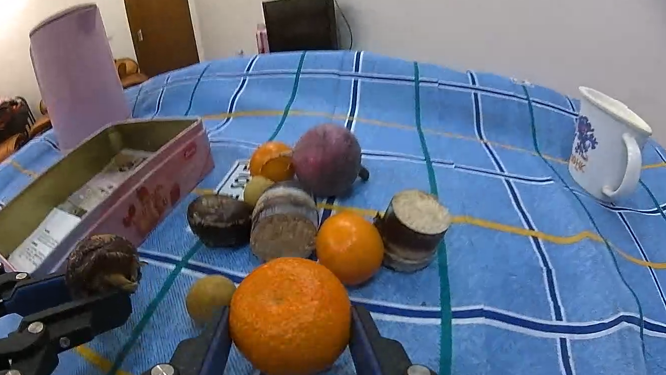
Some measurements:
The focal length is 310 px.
> Is the breadth of the purple round fruit @ (327,158) smaller than 3 cm? Yes or no?
No
> distance camera the pink tin box @ (65,197)
Use centimeters. Roughly is fine. Number only.
27
> How far away from the viewer does the purple round fruit @ (327,158) sit in centimeters? Roughly is fine. Number only.
20
